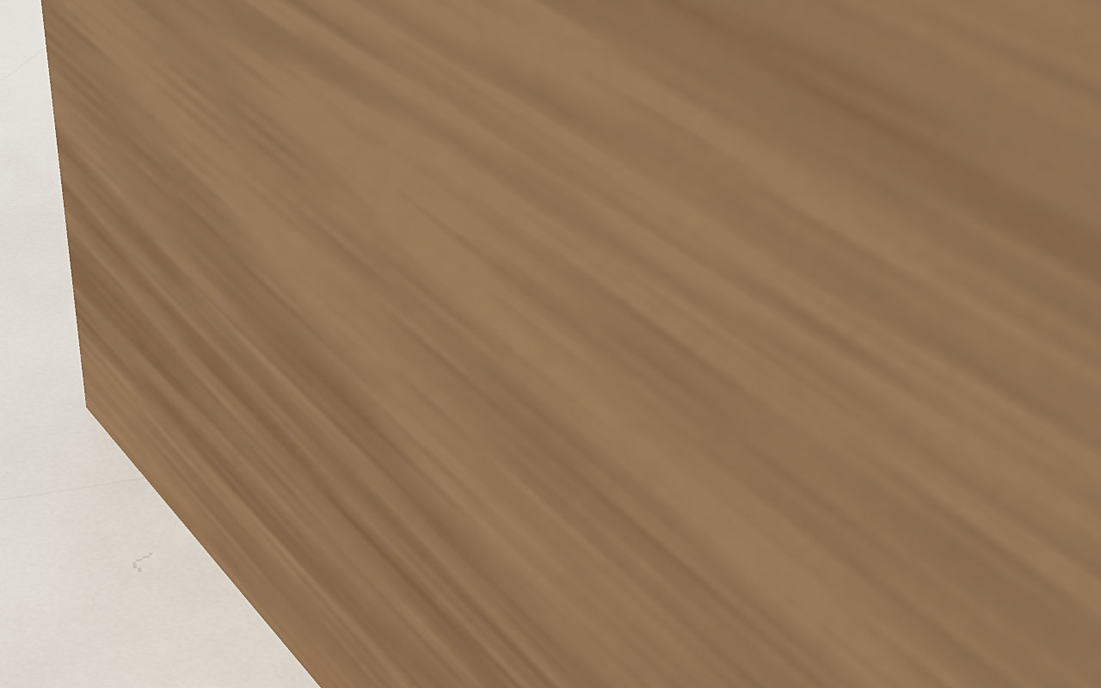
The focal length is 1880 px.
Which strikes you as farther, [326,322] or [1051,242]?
[326,322]

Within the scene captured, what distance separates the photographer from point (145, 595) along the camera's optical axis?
0.924 feet

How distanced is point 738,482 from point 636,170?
0.029m

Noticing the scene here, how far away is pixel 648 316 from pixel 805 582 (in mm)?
28

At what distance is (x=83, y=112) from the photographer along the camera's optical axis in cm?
28.4

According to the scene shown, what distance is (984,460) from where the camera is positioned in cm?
13.7

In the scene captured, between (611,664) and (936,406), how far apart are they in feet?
0.209

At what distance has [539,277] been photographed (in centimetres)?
18.4

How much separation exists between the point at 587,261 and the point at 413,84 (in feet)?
0.106

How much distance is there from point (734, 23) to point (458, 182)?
51 mm

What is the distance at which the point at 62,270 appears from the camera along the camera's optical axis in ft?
1.200

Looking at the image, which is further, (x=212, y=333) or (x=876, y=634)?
(x=212, y=333)

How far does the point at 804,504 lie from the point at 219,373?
12.8 cm

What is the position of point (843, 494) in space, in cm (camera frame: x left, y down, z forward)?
(-2.4, 1.2, 15.3)

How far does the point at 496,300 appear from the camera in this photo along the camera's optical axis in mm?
192

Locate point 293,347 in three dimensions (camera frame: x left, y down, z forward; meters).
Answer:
(0.033, 0.000, 0.240)

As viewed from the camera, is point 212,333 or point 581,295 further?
point 212,333

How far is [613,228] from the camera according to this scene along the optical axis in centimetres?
17.0

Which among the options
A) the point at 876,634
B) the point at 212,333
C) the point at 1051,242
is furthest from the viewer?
the point at 212,333

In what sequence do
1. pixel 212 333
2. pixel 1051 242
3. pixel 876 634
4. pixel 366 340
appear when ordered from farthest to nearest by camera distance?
pixel 212 333 → pixel 366 340 → pixel 876 634 → pixel 1051 242

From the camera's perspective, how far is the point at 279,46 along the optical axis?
22.0 centimetres

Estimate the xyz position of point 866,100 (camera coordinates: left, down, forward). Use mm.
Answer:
(-23, -18, 138)

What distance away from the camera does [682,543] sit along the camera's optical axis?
175 millimetres
